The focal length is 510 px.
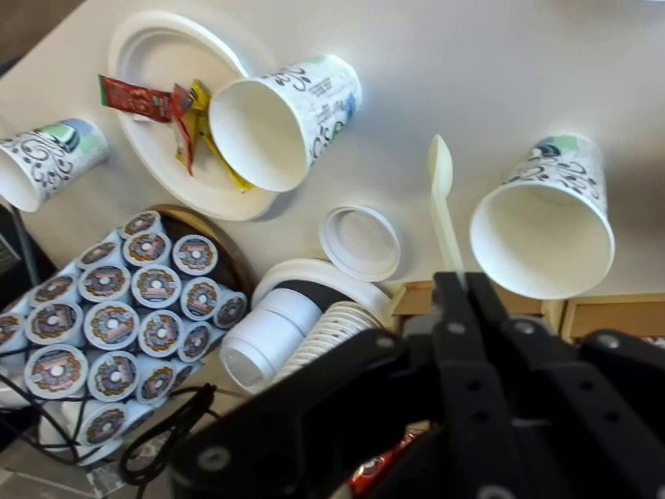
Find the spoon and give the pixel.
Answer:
(441,211)

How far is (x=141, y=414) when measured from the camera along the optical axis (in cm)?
56.7

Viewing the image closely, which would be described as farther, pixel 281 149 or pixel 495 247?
pixel 281 149

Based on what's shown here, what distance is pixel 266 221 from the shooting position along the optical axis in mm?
605

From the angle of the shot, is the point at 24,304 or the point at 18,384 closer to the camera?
the point at 18,384

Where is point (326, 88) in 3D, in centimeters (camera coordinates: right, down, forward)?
(-0.4, -12.5, 39.9)

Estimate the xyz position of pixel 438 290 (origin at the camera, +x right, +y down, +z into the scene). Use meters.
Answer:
(0.033, 0.013, 0.154)

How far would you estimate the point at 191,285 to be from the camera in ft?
1.982

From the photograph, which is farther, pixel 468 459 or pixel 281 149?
pixel 281 149

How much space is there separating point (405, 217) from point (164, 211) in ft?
1.064

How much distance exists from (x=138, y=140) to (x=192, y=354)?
0.258 metres

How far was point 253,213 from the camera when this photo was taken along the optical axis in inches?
22.80

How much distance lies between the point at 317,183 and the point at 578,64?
271 mm

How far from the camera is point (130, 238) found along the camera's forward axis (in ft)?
2.015

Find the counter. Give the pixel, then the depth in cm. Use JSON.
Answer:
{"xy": [468, 76], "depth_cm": 39.5}

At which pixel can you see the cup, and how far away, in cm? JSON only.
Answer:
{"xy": [548, 224], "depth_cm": 39.2}

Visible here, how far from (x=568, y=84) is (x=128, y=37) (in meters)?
0.417

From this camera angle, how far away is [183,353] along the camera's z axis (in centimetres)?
59.7

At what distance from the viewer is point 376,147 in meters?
0.473

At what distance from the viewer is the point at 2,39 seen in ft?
7.293
